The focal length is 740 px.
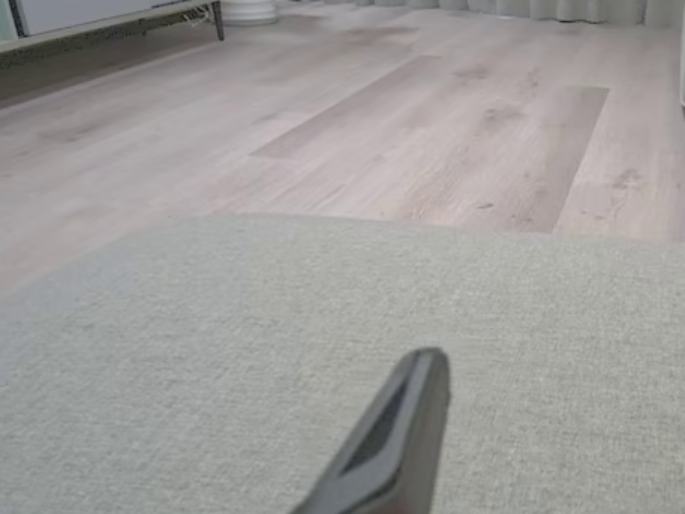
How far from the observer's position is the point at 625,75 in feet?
7.968

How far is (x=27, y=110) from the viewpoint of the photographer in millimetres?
2256

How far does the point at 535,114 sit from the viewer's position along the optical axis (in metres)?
2.008

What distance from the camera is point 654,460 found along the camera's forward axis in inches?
8.68

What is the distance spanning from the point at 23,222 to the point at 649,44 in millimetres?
2451

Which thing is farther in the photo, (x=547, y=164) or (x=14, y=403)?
(x=547, y=164)

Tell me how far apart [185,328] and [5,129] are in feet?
6.271

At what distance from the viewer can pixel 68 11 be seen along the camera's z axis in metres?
2.381

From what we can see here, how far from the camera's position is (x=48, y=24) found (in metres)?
2.320

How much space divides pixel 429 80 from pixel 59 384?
2197mm

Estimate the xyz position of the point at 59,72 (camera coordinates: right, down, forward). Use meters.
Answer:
(-0.825, -0.556, 2.651)

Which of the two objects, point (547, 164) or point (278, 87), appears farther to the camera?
point (278, 87)

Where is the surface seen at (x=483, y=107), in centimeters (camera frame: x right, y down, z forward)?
(39.2, -42.9, 211.5)

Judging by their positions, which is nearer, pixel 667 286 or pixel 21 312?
pixel 667 286

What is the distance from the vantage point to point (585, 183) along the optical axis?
1.520 metres

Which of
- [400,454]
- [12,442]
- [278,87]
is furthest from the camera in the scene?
[278,87]

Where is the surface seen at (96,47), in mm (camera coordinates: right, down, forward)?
(-830, -739, 3054)

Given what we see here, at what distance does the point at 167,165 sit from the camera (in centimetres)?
176.6

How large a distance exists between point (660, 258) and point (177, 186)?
1.358 metres

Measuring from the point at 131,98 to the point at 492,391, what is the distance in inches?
85.84

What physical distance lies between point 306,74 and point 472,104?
633mm

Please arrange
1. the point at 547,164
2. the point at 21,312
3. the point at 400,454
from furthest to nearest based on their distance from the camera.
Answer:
the point at 547,164
the point at 21,312
the point at 400,454

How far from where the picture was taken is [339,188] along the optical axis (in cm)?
159.1
